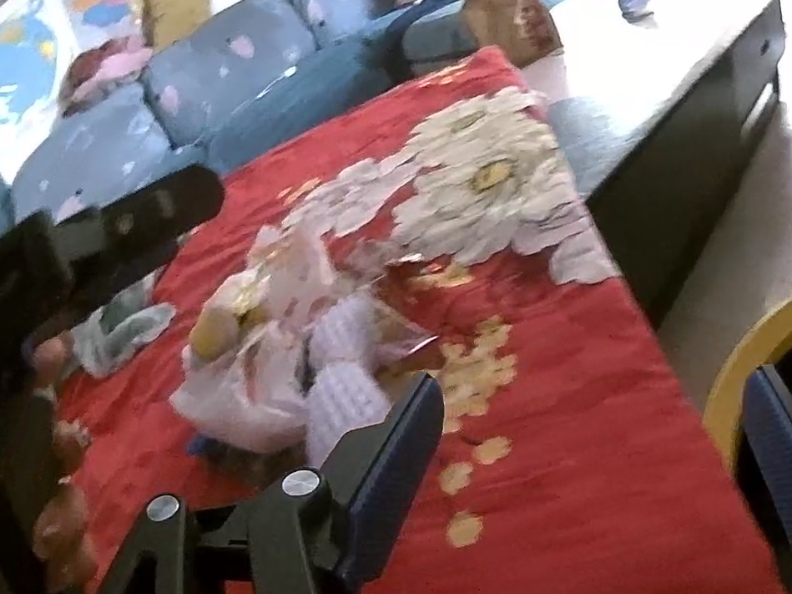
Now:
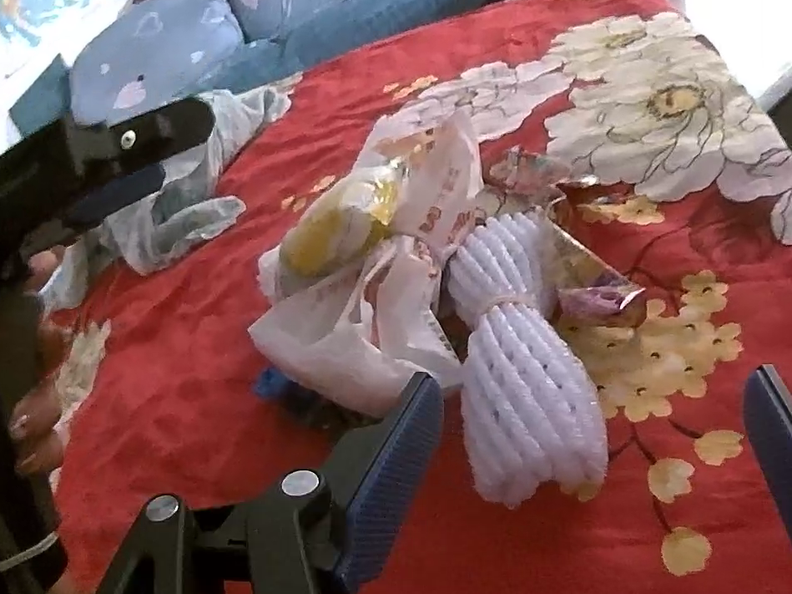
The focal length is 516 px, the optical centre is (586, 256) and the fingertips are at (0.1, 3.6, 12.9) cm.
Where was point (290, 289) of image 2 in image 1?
[198, 369]
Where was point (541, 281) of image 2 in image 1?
[365, 342]
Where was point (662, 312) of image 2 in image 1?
[460, 353]
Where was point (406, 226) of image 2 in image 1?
[272, 313]
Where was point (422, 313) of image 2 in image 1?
[283, 375]
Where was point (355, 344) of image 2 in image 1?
[234, 400]
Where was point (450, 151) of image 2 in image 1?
[304, 251]
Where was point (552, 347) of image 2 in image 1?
[359, 387]
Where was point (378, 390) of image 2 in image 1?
[251, 430]
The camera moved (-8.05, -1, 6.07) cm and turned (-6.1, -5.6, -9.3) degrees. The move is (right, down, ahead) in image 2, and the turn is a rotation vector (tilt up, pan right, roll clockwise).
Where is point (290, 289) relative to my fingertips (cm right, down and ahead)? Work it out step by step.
Match in image 1: (198, 369)
Lens distortion: too large to triangulate
Estimated depth ≈ 18.7 cm
Right of the camera ≈ -12.2 cm
Down from the camera ≈ 1.4 cm
From the fingertips = (right, down, depth) − fingertips = (-12.2, 1.4, 18.7) − (0.1, 3.6, 12.9) = (-12.3, -2.2, 5.8) cm
Between the fingers? no
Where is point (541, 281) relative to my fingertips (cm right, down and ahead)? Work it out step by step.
Match in image 1: (365, 342)
Lens distortion: too large to triangulate
Estimated depth ≈ 21.6 cm
Right of the camera = (x − centre x) × depth ÷ focal length = (541 − 586) × 21.6 ÷ 516 = -1.9 cm
Down from the camera = (y − centre y) × depth ÷ focal length = (281 − 256) × 21.6 ÷ 516 = 1.0 cm
From the fingertips = (right, down, depth) − fingertips = (-1.9, 1.0, 21.6) − (0.1, 3.6, 12.9) = (-2.0, -2.6, 8.7) cm
Between the fingers? no
